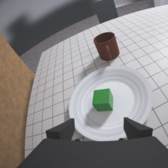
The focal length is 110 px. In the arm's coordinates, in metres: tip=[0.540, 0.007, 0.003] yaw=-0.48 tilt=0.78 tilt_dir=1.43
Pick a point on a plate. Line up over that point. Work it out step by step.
Plate: at (125, 102)
Where the gripper would land if lowered vertically: (114, 138)
Gap right in the image ≈ 0.032 m
Gap up in the image ≈ 0.091 m
Image right, in the arm's axes = (cos(yaw), sin(yaw)) = (cos(-0.48), sin(-0.48)) = (0.887, -0.462)
Image up, in the arm's axes = (-sin(yaw), cos(yaw)) = (0.462, 0.887)
Move = gap right * image right + gap up * image up = 0.032 * (0.887, -0.462) + 0.091 * (0.462, 0.887) = (0.070, 0.066) m
New position = tip + move = (0.540, 0.007) + (0.070, 0.066) = (0.610, 0.073) m
Distance to move = sqrt(0.070^2 + 0.066^2) = 0.096 m
Already lined up (within 0.02 m)? 0.096 >= 0.02, so no
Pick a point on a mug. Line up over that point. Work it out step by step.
Mug: at (109, 44)
Where the gripper would land if lowered vertically: (114, 138)
Gap right in the image ≈ 0.023 m (measured parallel to the ground, though from here the point appears left of the landing spot)
Gap up in the image ≈ 0.280 m
Image right, in the arm's axes = (cos(yaw), sin(yaw)) = (cos(-0.48), sin(-0.48)) = (0.887, -0.462)
Image up, in the arm's axes = (-sin(yaw), cos(yaw)) = (0.462, 0.887)
Move = gap right * image right + gap up * image up = 0.023 * (0.887, -0.462) + 0.280 * (0.462, 0.887) = (0.150, 0.238) m
New position = tip + move = (0.540, 0.007) + (0.150, 0.238) = (0.690, 0.245) m
Distance to move = sqrt(0.150^2 + 0.238^2) = 0.281 m
Already lined up (within 0.02 m)? 0.281 >= 0.02, so no
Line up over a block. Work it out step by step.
Block: at (103, 100)
Where the gripper would land if lowered vertically: (114, 138)
Gap right in the image ≈ -0.014 m
Gap up in the image ≈ 0.086 m
Image right, in the arm's axes = (cos(yaw), sin(yaw)) = (cos(-0.48), sin(-0.48)) = (0.887, -0.462)
Image up, in the arm's axes = (-sin(yaw), cos(yaw)) = (0.462, 0.887)
Move = gap right * image right + gap up * image up = -0.014 * (0.887, -0.462) + 0.086 * (0.462, 0.887) = (0.027, 0.083) m
New position = tip + move = (0.540, 0.007) + (0.027, 0.083) = (0.567, 0.090) m
Distance to move = sqrt(0.027^2 + 0.083^2) = 0.087 m
Already lined up (within 0.02 m)? 0.087 >= 0.02, so no
